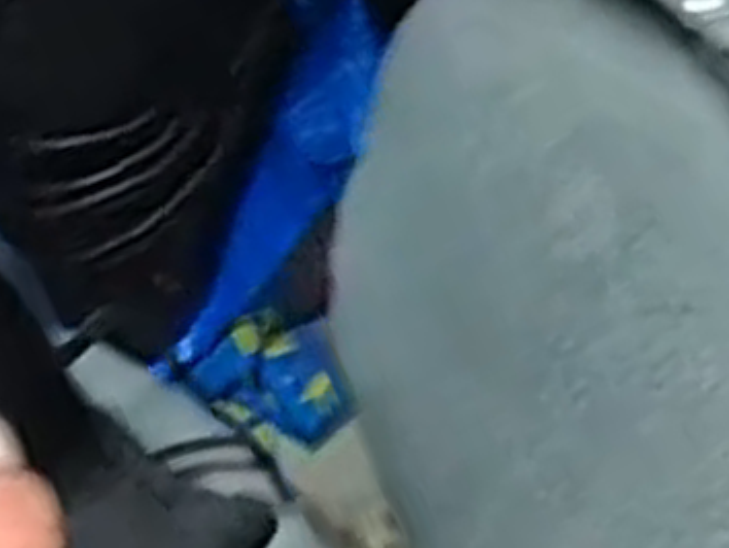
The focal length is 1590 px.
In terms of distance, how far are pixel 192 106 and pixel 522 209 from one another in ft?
1.291

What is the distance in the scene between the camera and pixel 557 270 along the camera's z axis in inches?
15.49

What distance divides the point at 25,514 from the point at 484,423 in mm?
138

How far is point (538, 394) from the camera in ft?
1.312

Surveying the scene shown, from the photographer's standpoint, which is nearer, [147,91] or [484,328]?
[484,328]

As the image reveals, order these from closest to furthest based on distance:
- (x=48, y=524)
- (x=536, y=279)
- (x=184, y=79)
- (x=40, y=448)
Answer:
(x=48, y=524) < (x=40, y=448) < (x=536, y=279) < (x=184, y=79)

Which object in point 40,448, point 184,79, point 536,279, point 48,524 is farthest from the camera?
point 184,79

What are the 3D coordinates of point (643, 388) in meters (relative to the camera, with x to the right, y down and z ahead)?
(0.067, 0.027, 0.384)

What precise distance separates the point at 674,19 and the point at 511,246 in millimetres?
67

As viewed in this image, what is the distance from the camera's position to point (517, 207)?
39.9cm

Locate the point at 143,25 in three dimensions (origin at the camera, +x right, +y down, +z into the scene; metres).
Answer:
(-0.108, -0.121, 0.771)

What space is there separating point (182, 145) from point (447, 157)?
0.369 m

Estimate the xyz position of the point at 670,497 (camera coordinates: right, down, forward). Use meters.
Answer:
(0.072, 0.053, 0.379)

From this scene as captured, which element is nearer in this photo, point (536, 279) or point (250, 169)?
point (536, 279)

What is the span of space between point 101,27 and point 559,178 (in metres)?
0.431

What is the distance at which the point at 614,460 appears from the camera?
0.389 meters

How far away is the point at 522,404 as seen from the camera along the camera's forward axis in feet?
1.323

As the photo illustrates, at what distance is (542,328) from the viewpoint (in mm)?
397

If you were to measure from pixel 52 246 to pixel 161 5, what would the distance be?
129mm

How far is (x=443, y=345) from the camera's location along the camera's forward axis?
0.418m

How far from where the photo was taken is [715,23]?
39.1cm

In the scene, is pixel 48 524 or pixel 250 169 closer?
pixel 48 524

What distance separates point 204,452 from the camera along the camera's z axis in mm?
458
